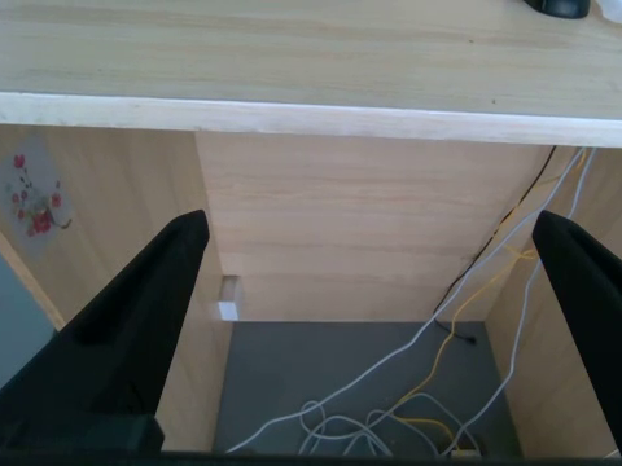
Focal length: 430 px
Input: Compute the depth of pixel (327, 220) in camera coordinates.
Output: Roughly 913 millimeters.
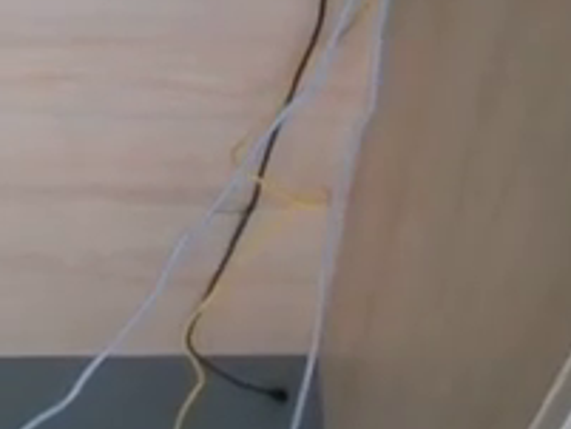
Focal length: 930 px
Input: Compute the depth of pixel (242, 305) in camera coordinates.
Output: Roughly 1150 millimeters.
